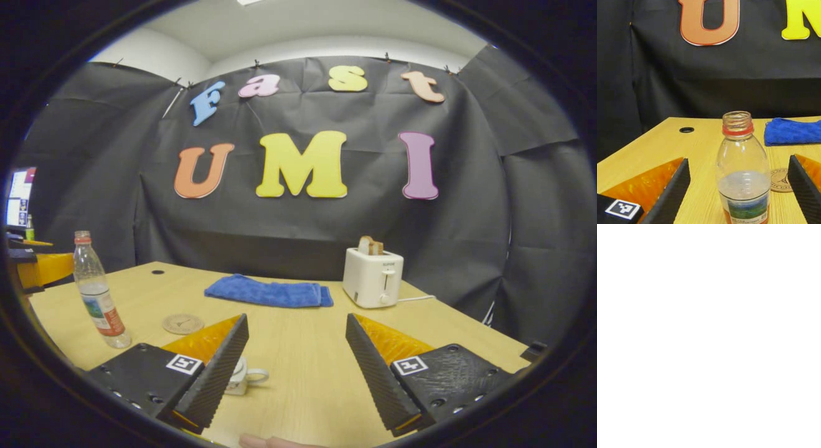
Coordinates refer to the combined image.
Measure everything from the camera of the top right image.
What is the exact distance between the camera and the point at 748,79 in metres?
0.664

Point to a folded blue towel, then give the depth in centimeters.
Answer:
(819,129), 46.9 centimeters

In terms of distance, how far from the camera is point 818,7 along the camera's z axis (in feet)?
1.689

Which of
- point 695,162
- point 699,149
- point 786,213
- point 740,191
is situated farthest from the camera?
point 699,149

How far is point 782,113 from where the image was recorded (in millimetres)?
675

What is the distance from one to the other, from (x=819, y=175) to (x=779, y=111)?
598mm

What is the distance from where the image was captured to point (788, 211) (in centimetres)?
23.7

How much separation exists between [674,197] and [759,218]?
11.4 centimetres

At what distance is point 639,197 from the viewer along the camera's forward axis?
0.338 feet

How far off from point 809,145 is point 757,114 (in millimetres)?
294

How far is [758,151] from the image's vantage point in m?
0.163

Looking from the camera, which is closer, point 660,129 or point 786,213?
point 786,213

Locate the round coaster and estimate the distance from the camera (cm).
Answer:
[781,181], 31.3 cm

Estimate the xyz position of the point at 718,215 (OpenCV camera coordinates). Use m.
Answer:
(0.006, 0.179, 0.256)

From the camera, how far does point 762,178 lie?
6.40 inches

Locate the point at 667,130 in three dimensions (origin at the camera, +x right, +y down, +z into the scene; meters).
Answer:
(-0.141, 0.074, 0.642)

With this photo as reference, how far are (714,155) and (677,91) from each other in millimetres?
418

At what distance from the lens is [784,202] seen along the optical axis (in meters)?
0.259

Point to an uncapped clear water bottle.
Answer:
(742, 174)
